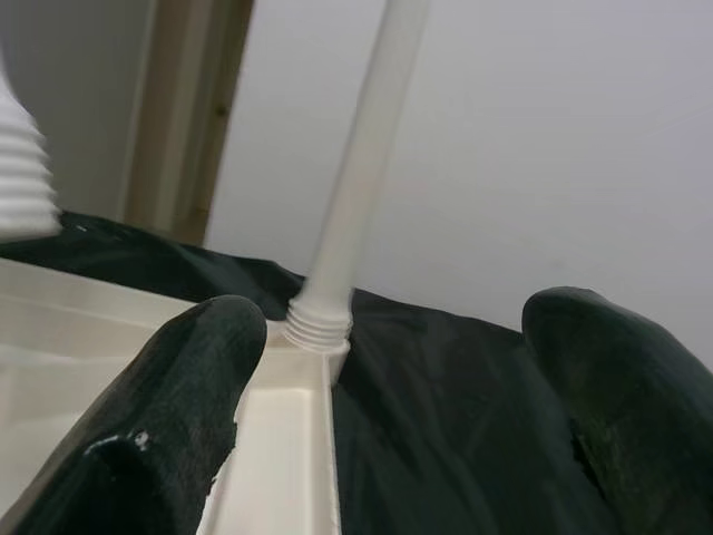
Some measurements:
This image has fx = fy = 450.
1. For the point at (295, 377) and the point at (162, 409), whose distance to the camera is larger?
The point at (295, 377).
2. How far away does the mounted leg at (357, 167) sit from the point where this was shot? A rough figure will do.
0.28 m.
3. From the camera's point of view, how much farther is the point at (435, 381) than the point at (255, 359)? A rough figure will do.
0.28 m.
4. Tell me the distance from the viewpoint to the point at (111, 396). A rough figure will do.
0.06 m.
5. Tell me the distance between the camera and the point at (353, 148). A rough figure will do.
0.29 m.
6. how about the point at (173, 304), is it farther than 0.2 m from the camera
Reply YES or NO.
YES.
